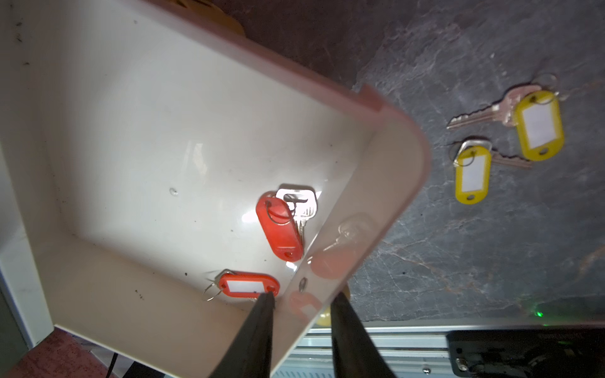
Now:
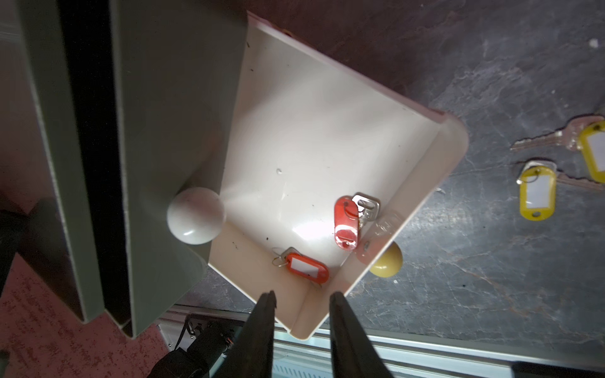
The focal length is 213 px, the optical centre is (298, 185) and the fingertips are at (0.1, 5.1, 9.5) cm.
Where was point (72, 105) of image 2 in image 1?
out of view
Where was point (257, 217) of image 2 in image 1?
[166, 250]
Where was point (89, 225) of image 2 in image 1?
out of view
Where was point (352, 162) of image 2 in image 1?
[267, 161]
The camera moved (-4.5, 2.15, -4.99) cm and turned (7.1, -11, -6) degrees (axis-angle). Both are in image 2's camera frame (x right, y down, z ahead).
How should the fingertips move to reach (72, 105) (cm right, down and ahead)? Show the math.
Same point in image 1: out of view, so can't triangulate
Estimated depth ~ 8.1 cm
Right of the camera ~ -8.7 cm
Down from the camera ~ -2.8 cm
From the fingertips = (right, down, depth) - fingertips = (-8.7, -2.8, 8.1) - (0.1, 5.1, 9.5) = (-8.8, -7.9, -1.4) cm
Between the fingers? no
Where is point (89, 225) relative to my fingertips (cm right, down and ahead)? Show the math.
Same point in image 1: out of view, so can't triangulate
Estimated depth ~ 10.8 cm
Right of the camera = (x - centre x) * depth / focal length = (89 - 298) * 10.8 / 213 = -10.6 cm
Down from the camera = (y - centre y) * depth / focal length = (225 - 185) * 10.8 / 213 = 2.0 cm
From the fingertips = (right, down, depth) - fingertips = (-10.6, 2.0, 10.8) - (0.1, 5.1, 9.5) = (-10.7, -3.1, 1.3) cm
Between the fingers? no
